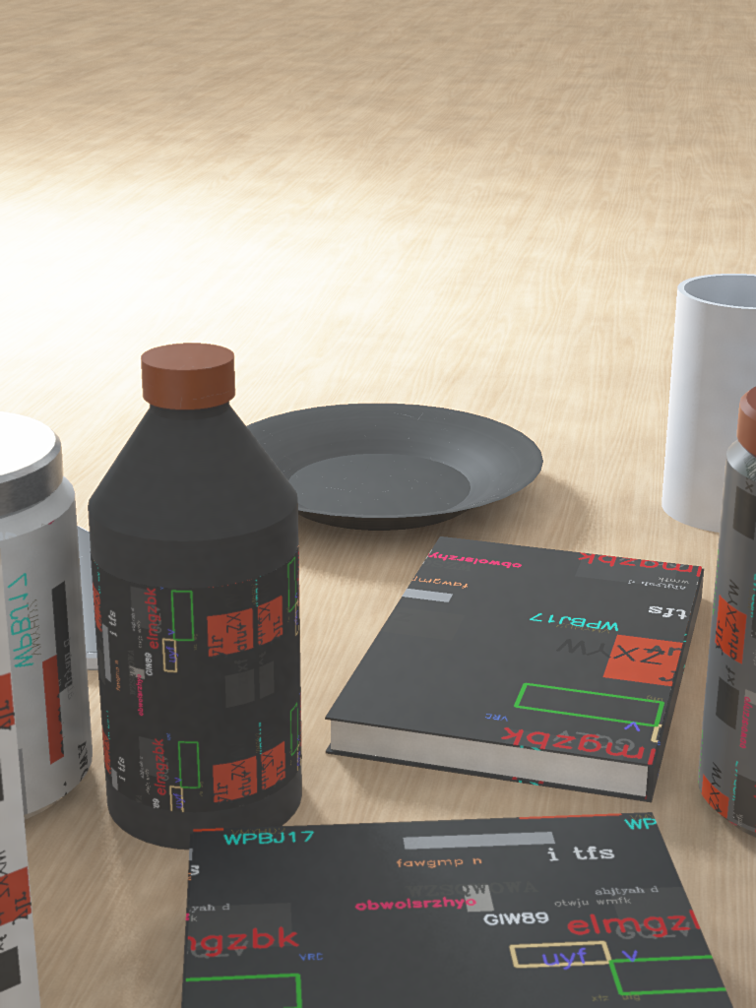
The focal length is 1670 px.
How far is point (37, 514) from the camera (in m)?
0.546
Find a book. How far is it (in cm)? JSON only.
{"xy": [526, 668], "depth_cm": 65.3}
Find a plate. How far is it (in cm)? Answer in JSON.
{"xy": [395, 463], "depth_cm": 89.6}
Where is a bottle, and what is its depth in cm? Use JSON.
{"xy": [196, 612], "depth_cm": 53.0}
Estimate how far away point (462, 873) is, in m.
0.500
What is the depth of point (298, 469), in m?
0.886
